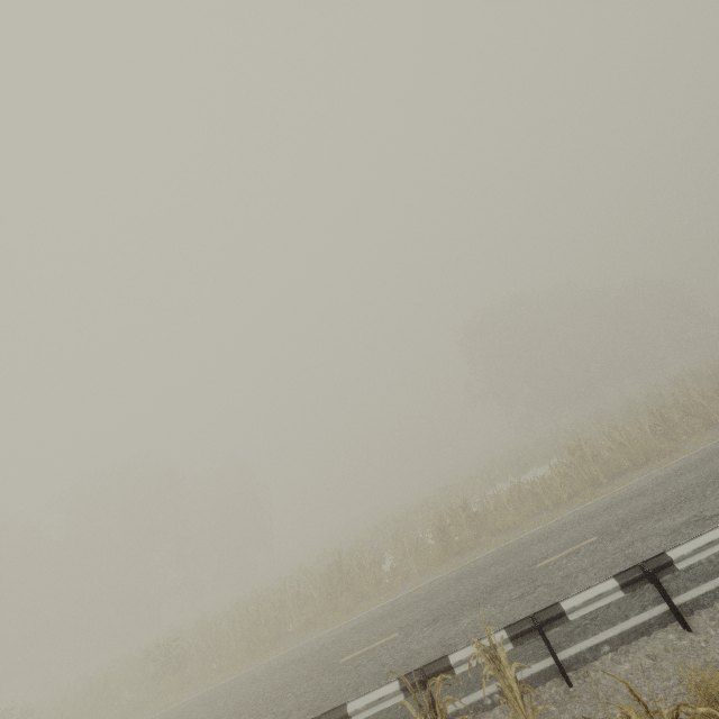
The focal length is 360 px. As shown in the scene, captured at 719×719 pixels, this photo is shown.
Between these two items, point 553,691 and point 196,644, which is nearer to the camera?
point 553,691

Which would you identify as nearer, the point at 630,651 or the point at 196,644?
the point at 630,651

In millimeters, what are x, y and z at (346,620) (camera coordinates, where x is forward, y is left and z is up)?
(13555, 487, -9848)

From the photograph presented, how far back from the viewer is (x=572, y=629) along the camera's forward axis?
6.50 metres

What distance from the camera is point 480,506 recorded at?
1694cm

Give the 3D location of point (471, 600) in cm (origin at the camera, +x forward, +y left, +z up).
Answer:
(943, -293, -632)

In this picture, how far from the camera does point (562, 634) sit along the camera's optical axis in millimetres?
6516

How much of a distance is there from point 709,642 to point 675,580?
58.2 inches

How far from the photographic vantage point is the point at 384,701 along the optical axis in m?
6.15

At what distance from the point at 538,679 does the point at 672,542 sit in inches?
167

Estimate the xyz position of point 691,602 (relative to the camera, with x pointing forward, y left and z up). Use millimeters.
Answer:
(5824, -5378, -3940)

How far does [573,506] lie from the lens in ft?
45.4

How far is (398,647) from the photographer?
888 cm

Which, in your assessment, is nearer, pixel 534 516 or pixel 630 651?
pixel 630 651

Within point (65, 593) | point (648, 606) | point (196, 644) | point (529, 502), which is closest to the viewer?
point (648, 606)

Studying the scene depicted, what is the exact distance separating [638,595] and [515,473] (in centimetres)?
2306

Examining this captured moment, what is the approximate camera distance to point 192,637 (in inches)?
720

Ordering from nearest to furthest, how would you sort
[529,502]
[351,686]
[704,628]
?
[704,628] → [351,686] → [529,502]

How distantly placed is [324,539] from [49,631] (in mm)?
29908
